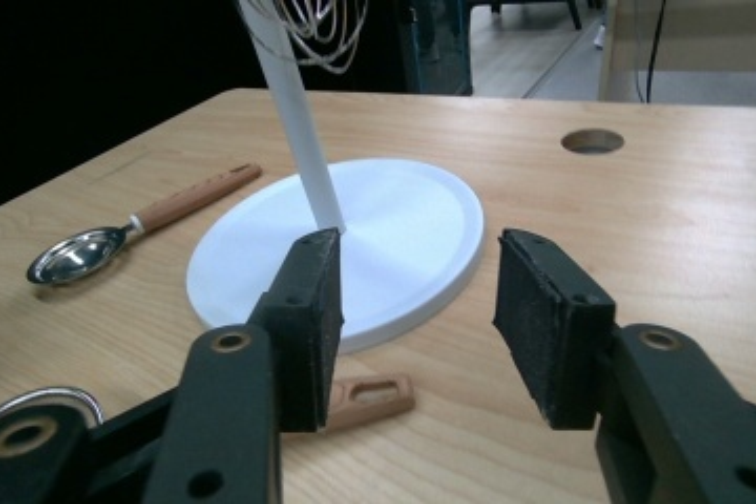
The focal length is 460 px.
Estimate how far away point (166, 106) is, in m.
1.26
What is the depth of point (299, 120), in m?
0.27
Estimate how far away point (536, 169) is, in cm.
36.6
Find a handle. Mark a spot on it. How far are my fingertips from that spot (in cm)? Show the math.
Where the fingertips would meet: pixel (429, 278), depth ≈ 11.2 cm
Handle: pixel (171, 208), depth ≈ 38.8 cm
Forward = object depth − fingertip depth = 38.8 − 11.2 = 27.6 cm
Right of the fingertips ≈ -19.8 cm
Down from the fingertips ≈ -4.3 cm
Straight-line distance = √(forward² + right² + down²) = √(27.6² + (-19.8)² + (-4.3)²) = 34.2 cm
